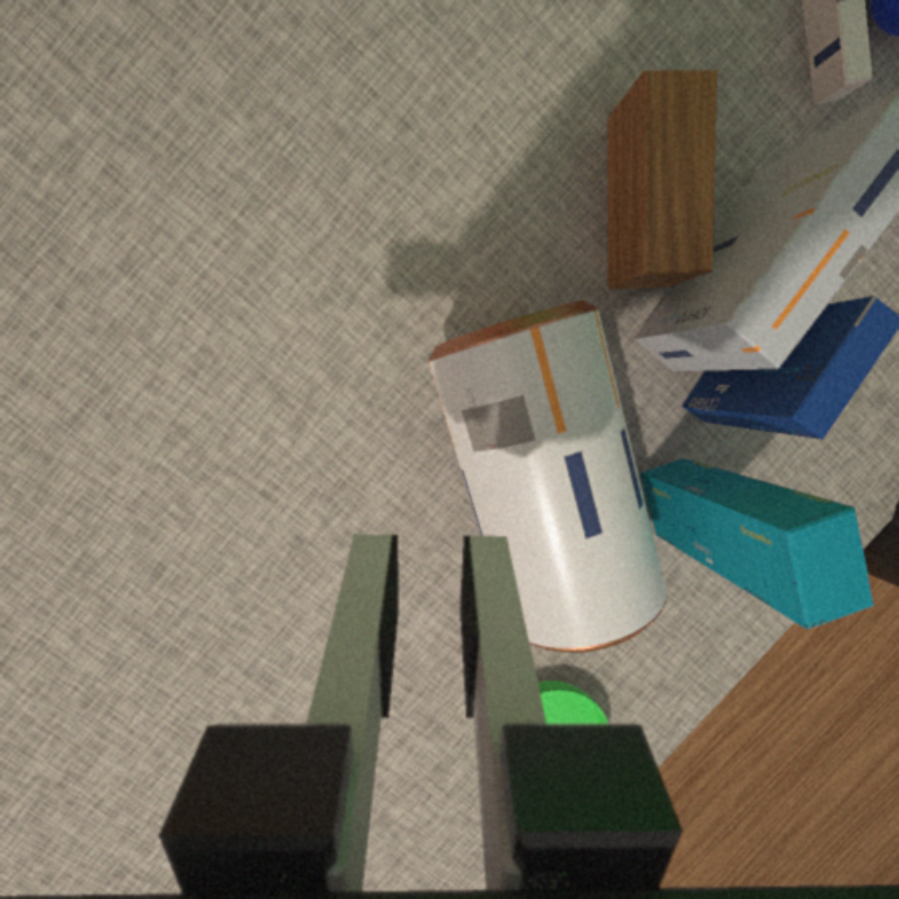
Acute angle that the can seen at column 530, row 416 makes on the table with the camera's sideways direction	73 degrees
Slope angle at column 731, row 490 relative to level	90 degrees
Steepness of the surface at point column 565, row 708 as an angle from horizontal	0 degrees
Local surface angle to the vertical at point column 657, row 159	90 degrees
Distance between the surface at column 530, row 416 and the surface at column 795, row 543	8.6 centimeters
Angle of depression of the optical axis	81 degrees
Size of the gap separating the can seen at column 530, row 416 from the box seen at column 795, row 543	1.7 centimeters
